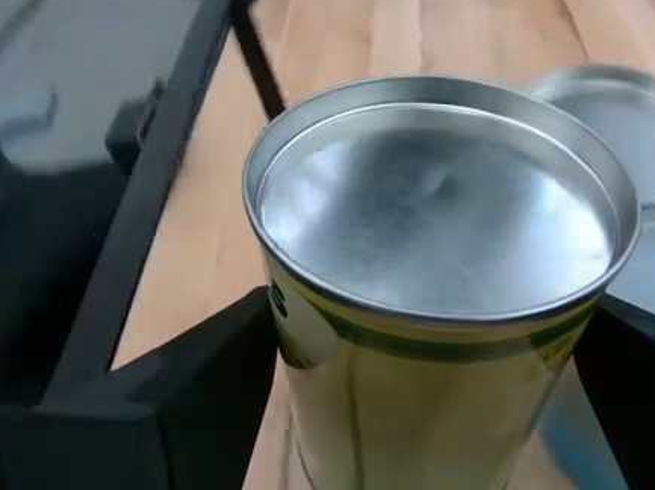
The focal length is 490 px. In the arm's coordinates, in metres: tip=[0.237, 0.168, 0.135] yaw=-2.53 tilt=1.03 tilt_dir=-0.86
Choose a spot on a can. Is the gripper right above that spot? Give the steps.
Can: at (440, 272)
Spot straight below the gripper: (430, 304)
Gap right in the picture ≈ 0.003 m
Gap up in the picture ≈ -0.011 m, after correcting for the viewing angle (in raw pixels, the point is above the landing spot)
Picture right, in the arm's axes = (cos(yaw), sin(yaw)) = (cos(-2.53), sin(-2.53)) = (-0.819, -0.574)
Picture up, in the arm's axes = (-sin(yaw), cos(yaw)) = (0.574, -0.819)
Move = gap right × picture right + gap up × picture up = 0.003 × (-0.819, -0.574) + (-0.011) × (0.574, -0.819) = (-0.009, 0.007) m
Target = tip + move = (0.237, 0.168) + (-0.009, 0.007) = (0.228, 0.175) m
Length of the move = √((-0.009)² + 0.007²) = 0.011 m
Lined up (within 0.02 m)? 0.011 < 0.02, so yes
